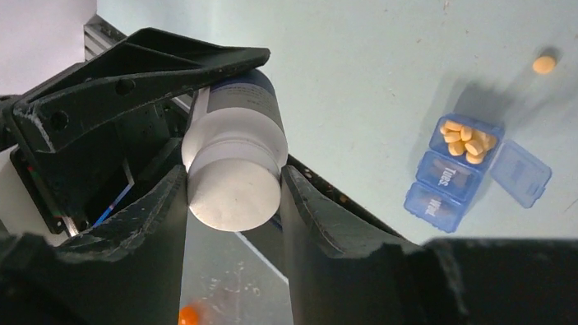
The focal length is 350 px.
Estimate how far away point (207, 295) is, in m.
0.603
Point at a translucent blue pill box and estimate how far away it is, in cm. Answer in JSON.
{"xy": [441, 194], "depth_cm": 26.2}
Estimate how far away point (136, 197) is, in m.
0.209
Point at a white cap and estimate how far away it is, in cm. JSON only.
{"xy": [233, 186], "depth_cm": 14.0}
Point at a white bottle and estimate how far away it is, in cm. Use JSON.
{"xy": [235, 142], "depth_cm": 14.0}
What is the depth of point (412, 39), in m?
0.269
